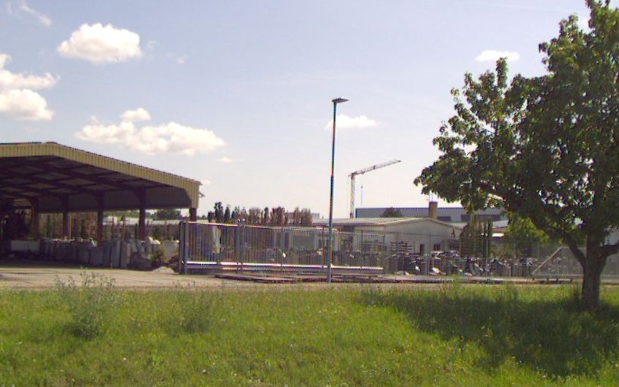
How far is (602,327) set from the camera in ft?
43.7

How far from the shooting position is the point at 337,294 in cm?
1325

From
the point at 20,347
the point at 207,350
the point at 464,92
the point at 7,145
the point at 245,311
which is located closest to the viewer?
the point at 20,347

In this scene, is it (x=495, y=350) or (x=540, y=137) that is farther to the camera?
(x=540, y=137)

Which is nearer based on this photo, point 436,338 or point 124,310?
point 124,310

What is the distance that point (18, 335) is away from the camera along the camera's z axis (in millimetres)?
8014

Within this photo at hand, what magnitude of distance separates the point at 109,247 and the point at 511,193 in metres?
24.1

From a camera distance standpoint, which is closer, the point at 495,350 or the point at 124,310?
the point at 124,310

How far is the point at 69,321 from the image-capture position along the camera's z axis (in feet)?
28.5

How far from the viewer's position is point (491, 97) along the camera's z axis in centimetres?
1543

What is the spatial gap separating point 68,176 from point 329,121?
19739mm

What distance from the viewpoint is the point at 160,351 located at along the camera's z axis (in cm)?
852

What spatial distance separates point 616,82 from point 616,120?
3.81 ft

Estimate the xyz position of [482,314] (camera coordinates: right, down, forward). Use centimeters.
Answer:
(280, 191, 1272)

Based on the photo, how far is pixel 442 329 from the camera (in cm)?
1145

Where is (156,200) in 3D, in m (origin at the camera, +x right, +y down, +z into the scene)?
(-7.82, 0.33, 38.74)

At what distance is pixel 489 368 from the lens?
1047 cm

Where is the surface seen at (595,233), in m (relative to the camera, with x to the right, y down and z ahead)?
(5.08, 0.72, 14.24)

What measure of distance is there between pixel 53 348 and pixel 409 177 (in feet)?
27.0

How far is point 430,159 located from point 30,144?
69.6 feet

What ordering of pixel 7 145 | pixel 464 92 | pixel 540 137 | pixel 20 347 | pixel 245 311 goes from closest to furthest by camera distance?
pixel 20 347 < pixel 245 311 < pixel 540 137 < pixel 464 92 < pixel 7 145

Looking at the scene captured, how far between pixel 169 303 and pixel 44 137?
22941 mm

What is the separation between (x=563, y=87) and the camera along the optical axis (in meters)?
14.0
